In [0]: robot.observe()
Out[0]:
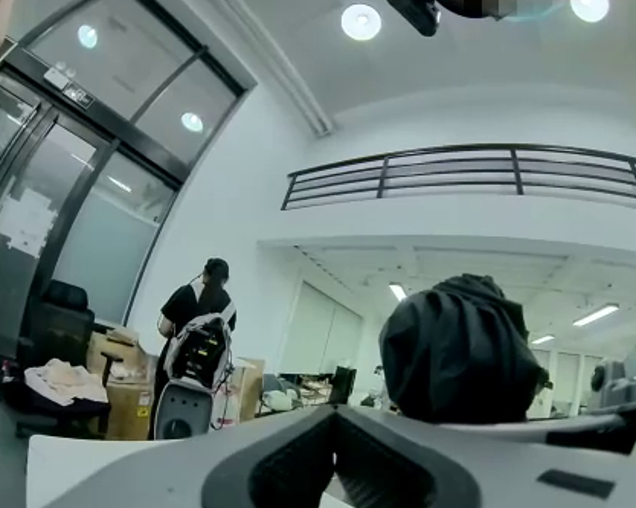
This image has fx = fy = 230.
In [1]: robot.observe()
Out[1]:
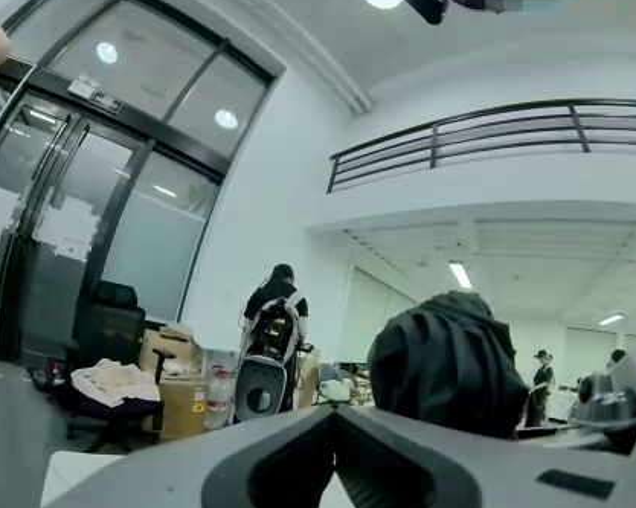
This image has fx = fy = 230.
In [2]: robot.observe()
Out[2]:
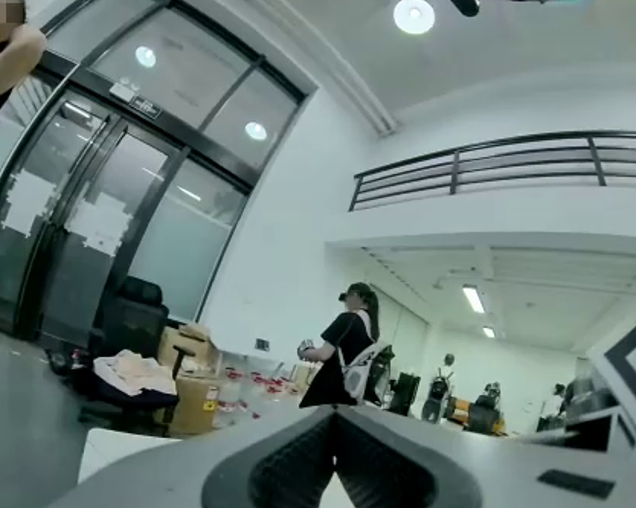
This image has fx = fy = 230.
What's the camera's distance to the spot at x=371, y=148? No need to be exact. 4.0 m
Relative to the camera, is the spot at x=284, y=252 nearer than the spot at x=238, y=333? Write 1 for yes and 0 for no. 0
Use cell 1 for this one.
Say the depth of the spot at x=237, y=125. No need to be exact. 2.9 m
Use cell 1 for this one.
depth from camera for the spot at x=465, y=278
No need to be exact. 3.0 m
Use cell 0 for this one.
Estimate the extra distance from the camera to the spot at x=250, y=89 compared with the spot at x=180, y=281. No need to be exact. 0.9 m
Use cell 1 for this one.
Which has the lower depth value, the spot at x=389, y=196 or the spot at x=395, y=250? The spot at x=389, y=196
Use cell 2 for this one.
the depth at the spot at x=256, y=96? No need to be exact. 3.0 m
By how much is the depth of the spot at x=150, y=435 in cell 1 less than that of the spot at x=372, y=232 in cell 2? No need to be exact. 1.6 m
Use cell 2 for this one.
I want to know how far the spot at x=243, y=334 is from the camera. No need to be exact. 2.5 m
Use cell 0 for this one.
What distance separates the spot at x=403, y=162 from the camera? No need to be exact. 2.7 m
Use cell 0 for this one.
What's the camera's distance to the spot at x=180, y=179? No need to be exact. 2.6 m
